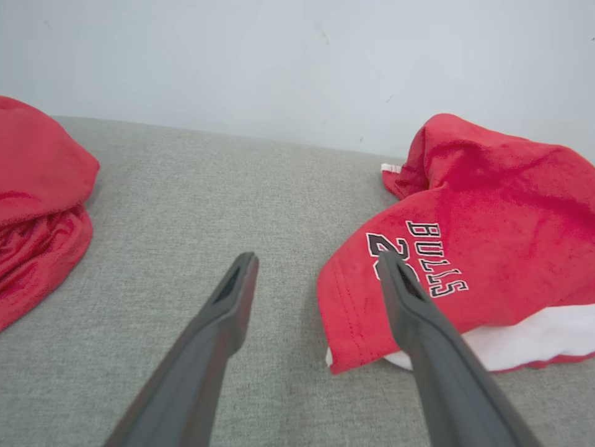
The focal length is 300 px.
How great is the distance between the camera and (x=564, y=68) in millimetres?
618

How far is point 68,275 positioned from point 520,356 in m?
0.273

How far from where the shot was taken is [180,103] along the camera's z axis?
1.896 feet

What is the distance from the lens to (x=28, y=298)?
0.507 ft

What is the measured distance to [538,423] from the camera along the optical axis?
6.09 inches

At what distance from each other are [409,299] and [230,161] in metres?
0.252

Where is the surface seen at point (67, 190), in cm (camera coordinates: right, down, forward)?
(-13.9, -2.0, 18.7)

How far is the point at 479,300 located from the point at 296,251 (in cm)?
12.0

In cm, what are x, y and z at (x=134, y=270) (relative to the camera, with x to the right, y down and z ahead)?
(-9.8, 2.9, 18.4)

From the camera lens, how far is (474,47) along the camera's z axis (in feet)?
1.885

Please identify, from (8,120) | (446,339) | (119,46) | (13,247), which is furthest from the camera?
(119,46)

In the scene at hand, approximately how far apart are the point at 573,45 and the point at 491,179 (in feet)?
2.116

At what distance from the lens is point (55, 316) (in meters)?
0.157

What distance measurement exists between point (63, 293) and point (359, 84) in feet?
1.901

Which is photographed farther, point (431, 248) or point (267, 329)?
point (431, 248)

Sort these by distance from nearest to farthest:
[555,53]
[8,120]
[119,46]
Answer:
[8,120] → [119,46] → [555,53]

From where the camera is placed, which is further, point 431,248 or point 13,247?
point 431,248

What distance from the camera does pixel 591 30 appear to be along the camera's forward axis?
0.575 m

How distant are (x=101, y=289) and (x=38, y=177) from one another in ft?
0.240

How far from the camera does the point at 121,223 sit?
0.211 metres

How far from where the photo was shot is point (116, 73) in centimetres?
53.6

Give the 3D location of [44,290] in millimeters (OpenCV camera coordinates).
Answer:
(-133, 35, 160)

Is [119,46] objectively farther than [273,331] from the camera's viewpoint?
Yes
